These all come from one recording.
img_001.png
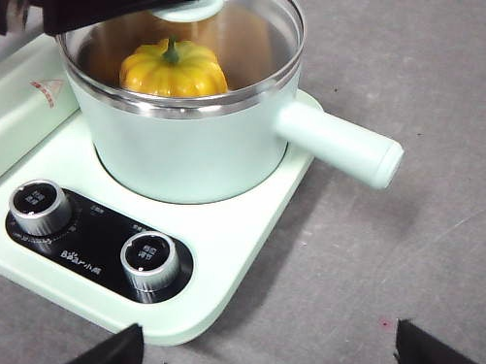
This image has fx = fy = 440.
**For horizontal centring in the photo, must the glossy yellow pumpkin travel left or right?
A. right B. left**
A

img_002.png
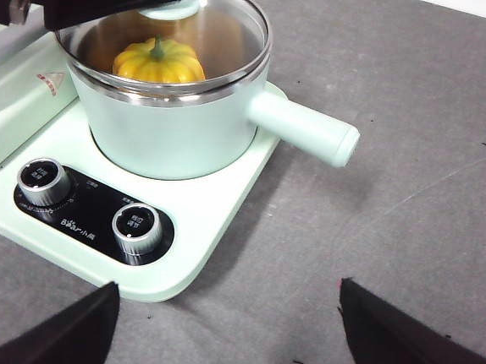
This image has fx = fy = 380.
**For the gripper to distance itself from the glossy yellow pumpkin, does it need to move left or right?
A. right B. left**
A

